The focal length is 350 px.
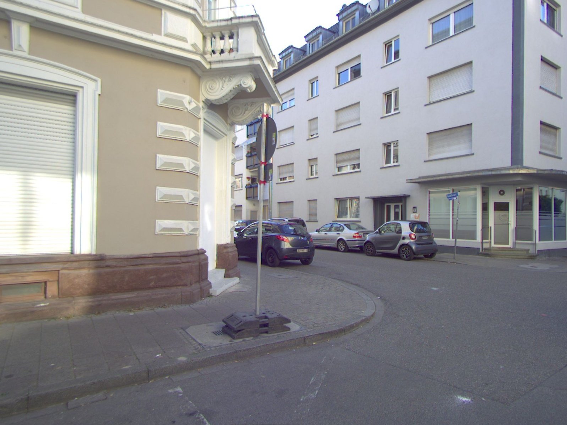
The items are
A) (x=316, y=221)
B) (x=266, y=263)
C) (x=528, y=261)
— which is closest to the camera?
(x=266, y=263)

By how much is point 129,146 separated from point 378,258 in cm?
1015

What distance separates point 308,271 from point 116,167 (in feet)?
19.9

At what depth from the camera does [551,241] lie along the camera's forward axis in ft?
53.7

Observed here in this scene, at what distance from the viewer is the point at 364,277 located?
9327 mm

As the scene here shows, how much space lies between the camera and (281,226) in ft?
41.4

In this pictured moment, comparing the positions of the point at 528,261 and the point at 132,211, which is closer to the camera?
the point at 132,211

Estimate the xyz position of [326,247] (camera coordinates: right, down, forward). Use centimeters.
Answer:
(220, 174, 1789)

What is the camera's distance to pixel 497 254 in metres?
15.1

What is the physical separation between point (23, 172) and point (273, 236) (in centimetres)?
717

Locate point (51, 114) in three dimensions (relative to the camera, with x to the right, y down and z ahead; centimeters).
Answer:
(-355, -145, 523)

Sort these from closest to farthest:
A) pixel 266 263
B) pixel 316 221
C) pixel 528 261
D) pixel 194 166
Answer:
pixel 194 166
pixel 266 263
pixel 528 261
pixel 316 221

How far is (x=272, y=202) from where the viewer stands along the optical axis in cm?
2847

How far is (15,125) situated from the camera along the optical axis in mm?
4988

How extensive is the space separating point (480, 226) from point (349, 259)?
7.66m

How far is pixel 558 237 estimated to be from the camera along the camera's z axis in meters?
16.8

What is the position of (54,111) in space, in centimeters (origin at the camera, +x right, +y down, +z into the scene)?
(-356, -150, 529)

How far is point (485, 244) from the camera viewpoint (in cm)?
1591

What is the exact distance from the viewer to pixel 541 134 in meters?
16.3

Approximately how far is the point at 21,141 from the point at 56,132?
1.57 ft

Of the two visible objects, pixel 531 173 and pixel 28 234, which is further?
pixel 531 173

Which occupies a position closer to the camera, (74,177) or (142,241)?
(74,177)

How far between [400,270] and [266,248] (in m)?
4.13
